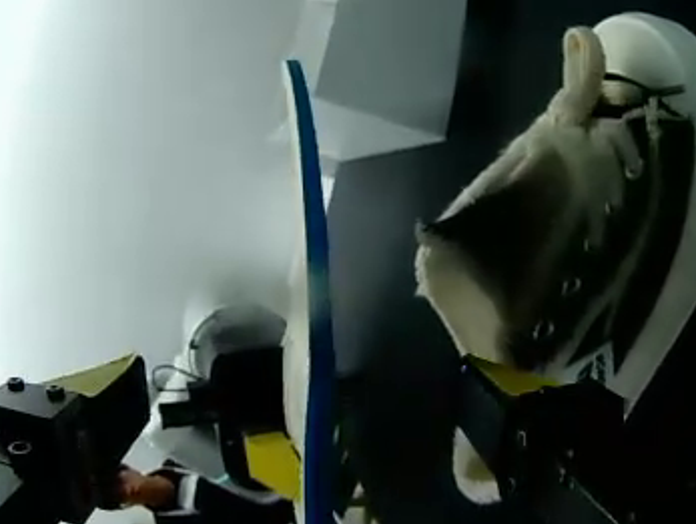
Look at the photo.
How do the spot at pixel (468, 504) and the spot at pixel (175, 243) compare, which is closer to the camera?
=> The spot at pixel (468, 504).
Depth estimate for the spot at pixel (5, 49), please.
=> 116.5 cm.
Does the camera see the spot at pixel (594, 239) from a shorter distance than the spot at pixel (350, 264)? (Y/N)
=> Y.
Is the spot at pixel (309, 81) or is the spot at pixel (85, 454) the farther one from the camera?
=> The spot at pixel (309, 81).
